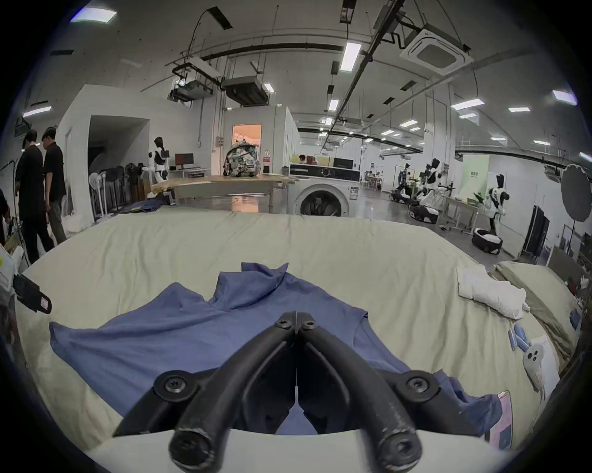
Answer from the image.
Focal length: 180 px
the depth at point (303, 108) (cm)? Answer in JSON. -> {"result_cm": 672.9}
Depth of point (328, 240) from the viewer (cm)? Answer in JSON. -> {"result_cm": 62.0}
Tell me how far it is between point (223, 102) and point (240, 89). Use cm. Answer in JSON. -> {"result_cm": 150.2}
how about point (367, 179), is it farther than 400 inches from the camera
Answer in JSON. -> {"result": false}
